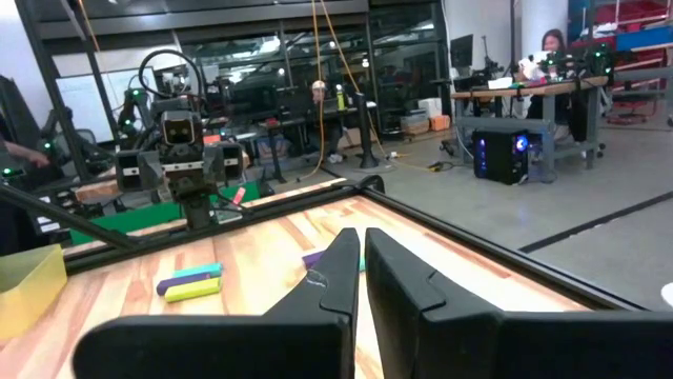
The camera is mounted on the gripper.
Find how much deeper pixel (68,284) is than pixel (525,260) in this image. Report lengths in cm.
18 cm
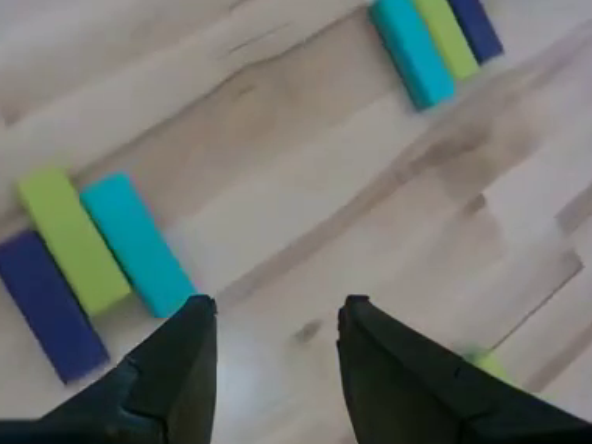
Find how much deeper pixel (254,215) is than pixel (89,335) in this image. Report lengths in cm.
6 cm
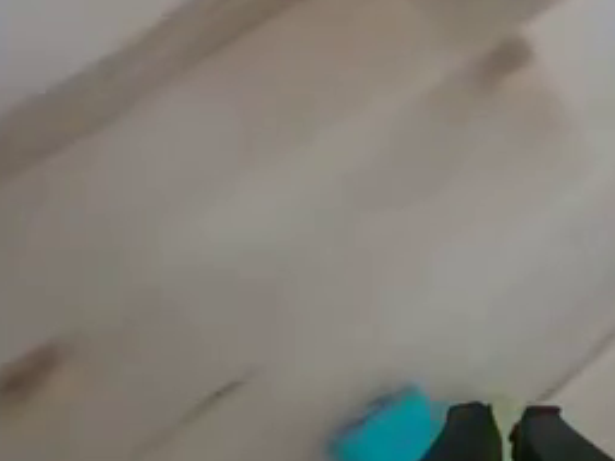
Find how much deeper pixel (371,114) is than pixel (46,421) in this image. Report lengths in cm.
3 cm
